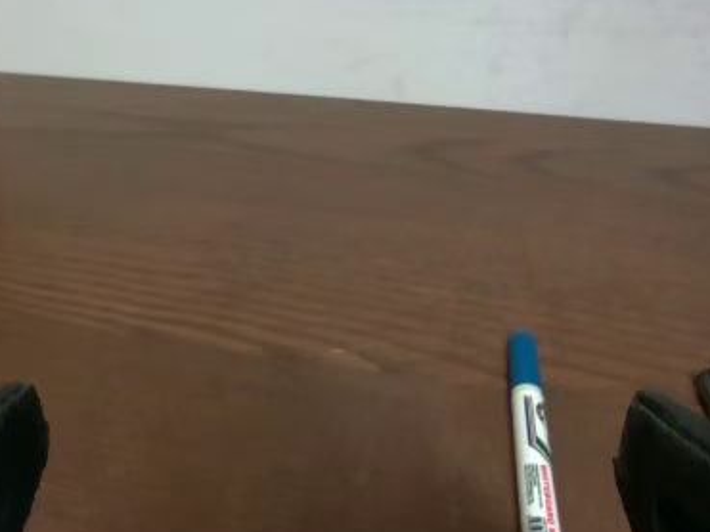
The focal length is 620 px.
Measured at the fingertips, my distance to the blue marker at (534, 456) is 20.3 cm.
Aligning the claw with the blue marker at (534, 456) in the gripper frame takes 8.8 cm right and 14.1 cm down.
